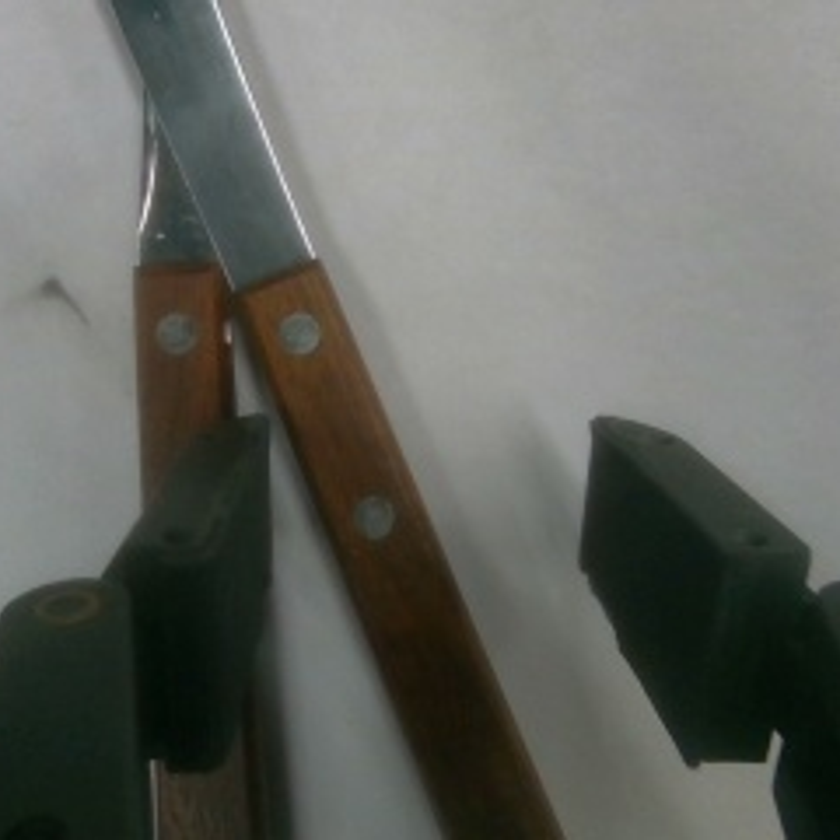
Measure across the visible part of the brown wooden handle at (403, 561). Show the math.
True size ≈ 1.4 cm
Endpoints: (349, 584), (439, 546)
Size in the image = √((439 − 349)² + (584 − 546)²) = 98 px
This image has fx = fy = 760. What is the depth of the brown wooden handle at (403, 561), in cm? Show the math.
Distance from the camera = focal length × true size / size in the image = 760 × 1.4 / 98 = 10.9 cm
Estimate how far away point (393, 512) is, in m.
0.106
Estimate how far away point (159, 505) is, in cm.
7.6
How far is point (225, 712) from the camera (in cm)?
7.2
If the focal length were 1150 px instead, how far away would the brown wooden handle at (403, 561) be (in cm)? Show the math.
Distance from the camera = focal length × true size / size in the image = 1150 × 1.4 / 98 = 16.4 cm
